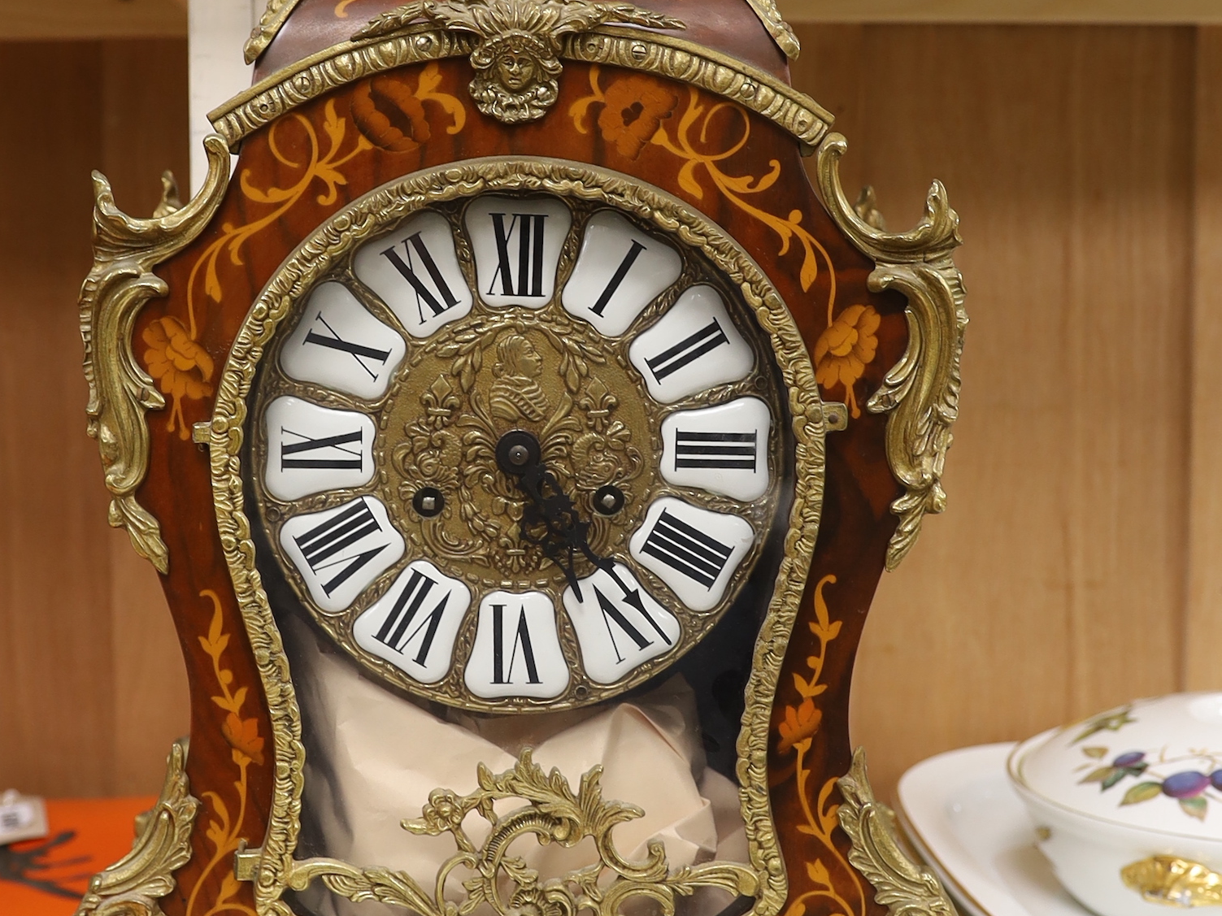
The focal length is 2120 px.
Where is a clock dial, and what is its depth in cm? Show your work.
Location: (519, 446)
Edges: (252, 484), (781, 408)
Apparent span = √((781 - 252)² + (484 - 408)²) = 534 px
Physical span ≈ 17.8 cm
Distance = focal length × physical span / apparent span = 2120 × 17.8 / 534 = 70.7 cm
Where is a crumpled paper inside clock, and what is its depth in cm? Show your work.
Location: (450, 753)
Edges: (305, 772), (743, 829)
Apparent span = √((743 - 305)² + (829 - 772)²) = 442 px
Physical span ≈ 15.0 cm
Distance = focal length × physical span / apparent span = 2120 × 15.0 / 442 = 71.9 cm
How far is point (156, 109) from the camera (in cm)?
97.4
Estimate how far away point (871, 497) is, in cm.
69.9
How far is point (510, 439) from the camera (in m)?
0.696
